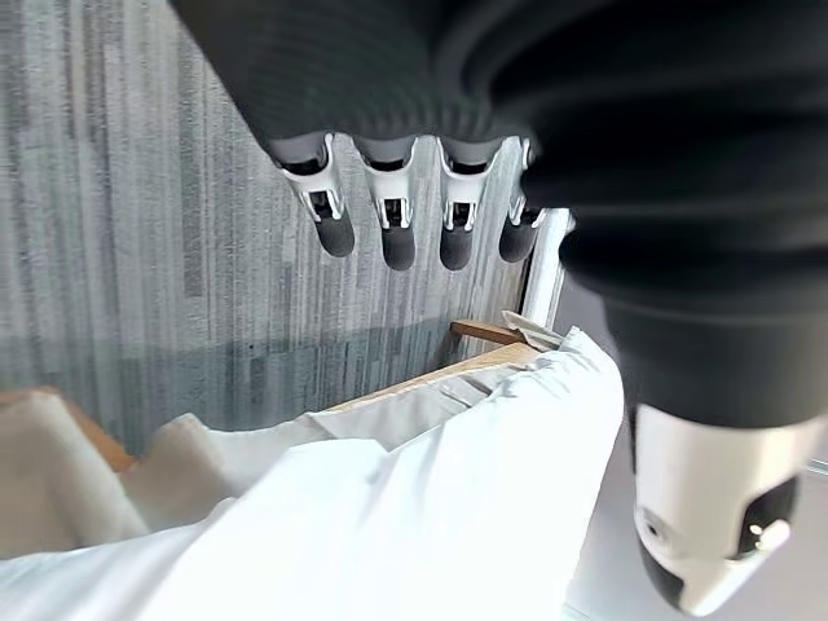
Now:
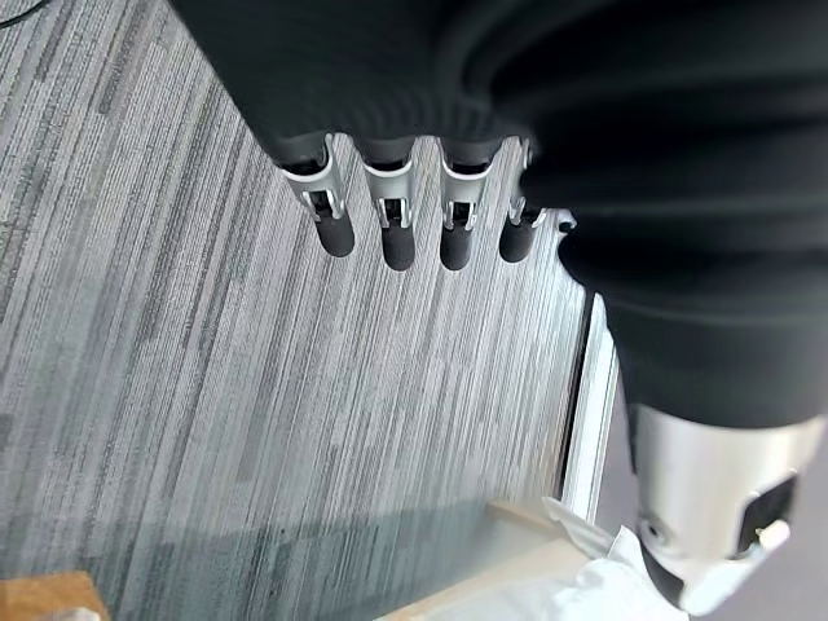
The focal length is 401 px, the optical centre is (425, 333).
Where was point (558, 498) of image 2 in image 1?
[518, 313]
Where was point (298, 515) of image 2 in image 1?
[263, 331]
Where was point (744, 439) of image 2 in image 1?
on the gripper
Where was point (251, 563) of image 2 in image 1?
[226, 375]
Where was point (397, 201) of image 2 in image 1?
on the gripper
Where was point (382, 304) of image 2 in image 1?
hidden
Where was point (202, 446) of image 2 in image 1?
[137, 262]
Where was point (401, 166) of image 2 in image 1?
on the gripper
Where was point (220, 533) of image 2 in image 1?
[185, 349]
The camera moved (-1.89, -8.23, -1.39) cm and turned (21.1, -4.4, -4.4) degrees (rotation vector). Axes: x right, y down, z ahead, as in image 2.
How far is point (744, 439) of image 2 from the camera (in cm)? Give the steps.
Same point in image 1: it moves with the camera, so can't triangulate
Depth by eye ≈ 6.0 cm
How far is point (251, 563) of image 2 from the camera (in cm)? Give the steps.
Same point in image 1: (226, 375)
Lens distortion: small
With the camera's turn undone = (226, 375) rotated by (-21.1, 4.4, 4.4) degrees = (236, 517)
Disparity in y = 517 - 563 = -46 px
Pixels from centre = 517 - 333 = 184 px
Depth = (focal length × move down - pixels from centre × move ahead) / disparity = (401 × (-8.23) - 184 × (-1.39)) / (-46) = (-3300.23 - (-255.76)) / (-46) = -3044.47 / (-46) = 66.2 cm
